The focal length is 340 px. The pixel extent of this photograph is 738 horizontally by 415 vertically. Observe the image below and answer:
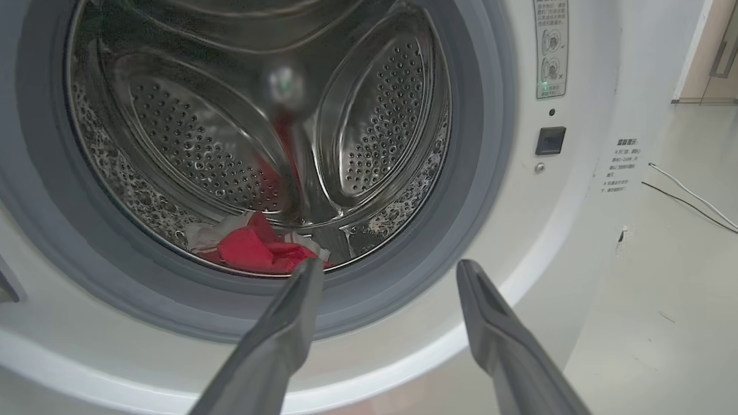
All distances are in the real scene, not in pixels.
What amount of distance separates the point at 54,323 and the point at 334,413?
0.755 ft

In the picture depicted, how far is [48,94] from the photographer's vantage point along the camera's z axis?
0.675 ft

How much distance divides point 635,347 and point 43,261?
2.840ft

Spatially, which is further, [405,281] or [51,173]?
[405,281]

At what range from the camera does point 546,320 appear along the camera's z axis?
31.3 centimetres

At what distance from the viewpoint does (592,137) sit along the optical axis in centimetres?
23.8

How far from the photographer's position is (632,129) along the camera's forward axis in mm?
233

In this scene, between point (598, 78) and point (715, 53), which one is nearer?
point (598, 78)

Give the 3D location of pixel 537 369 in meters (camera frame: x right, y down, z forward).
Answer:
(0.032, 0.031, 0.058)

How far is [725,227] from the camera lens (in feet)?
3.25

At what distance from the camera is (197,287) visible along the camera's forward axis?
0.27 m

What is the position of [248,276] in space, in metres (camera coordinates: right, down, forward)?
(-0.110, 0.064, 0.312)

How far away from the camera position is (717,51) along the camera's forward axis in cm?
257.8

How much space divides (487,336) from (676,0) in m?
0.27

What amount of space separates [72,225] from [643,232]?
1301mm

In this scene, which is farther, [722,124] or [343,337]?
[722,124]

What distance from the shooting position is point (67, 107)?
23.1 cm

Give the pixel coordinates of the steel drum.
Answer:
(196, 136)
